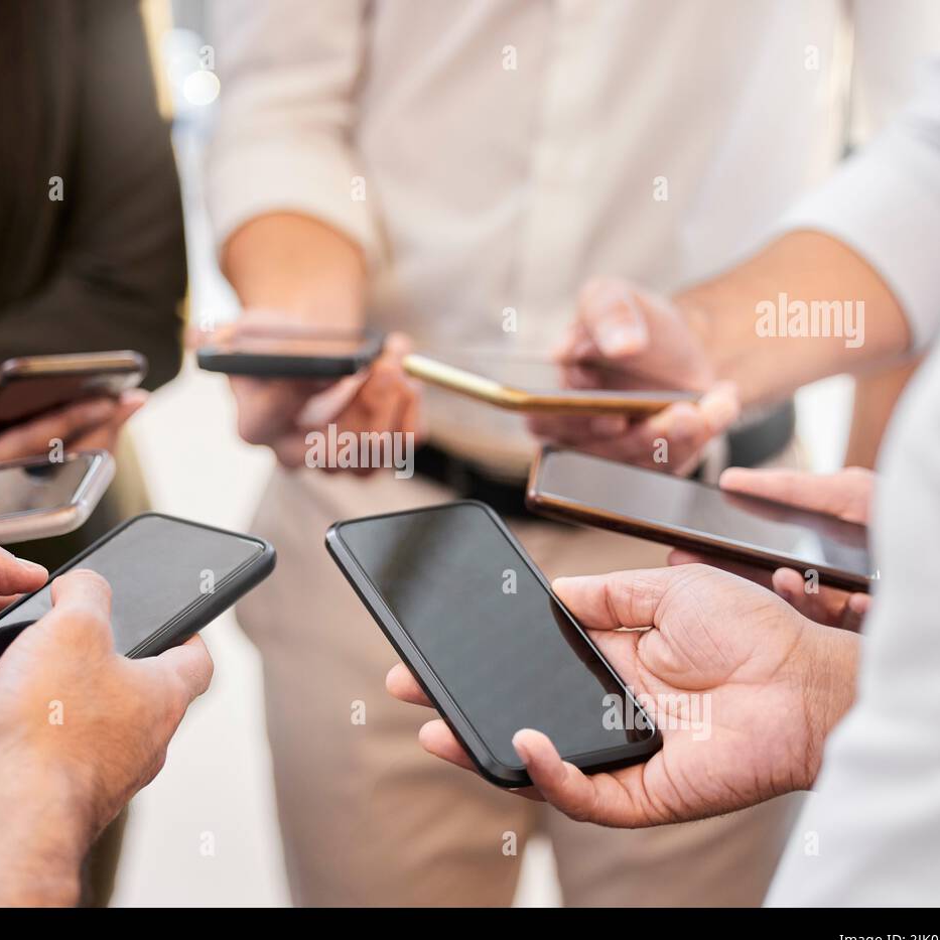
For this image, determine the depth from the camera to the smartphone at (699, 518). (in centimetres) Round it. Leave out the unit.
57

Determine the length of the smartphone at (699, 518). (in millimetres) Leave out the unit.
143

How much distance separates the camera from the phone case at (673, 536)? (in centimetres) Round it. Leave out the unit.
56

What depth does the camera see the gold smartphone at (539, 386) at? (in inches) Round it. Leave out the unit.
25

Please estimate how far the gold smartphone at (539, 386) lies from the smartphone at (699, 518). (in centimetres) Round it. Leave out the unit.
11

